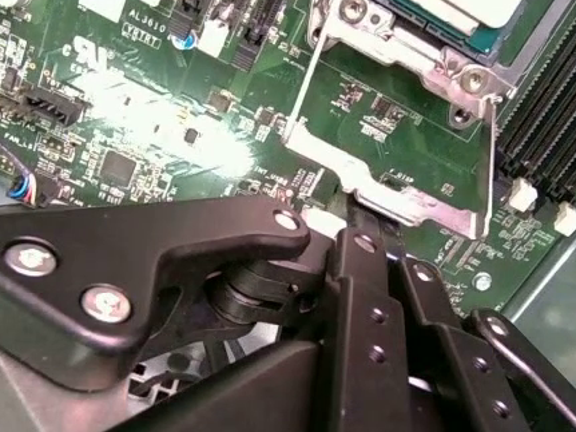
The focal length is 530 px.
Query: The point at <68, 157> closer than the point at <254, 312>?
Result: no
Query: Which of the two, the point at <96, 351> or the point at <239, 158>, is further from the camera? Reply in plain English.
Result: Of the point at <96, 351> and the point at <239, 158>, the more remote from the camera is the point at <239, 158>.
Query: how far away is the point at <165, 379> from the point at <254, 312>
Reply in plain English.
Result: The vector from the point at <254, 312> to the point at <165, 379> has a length of 14.3 cm.
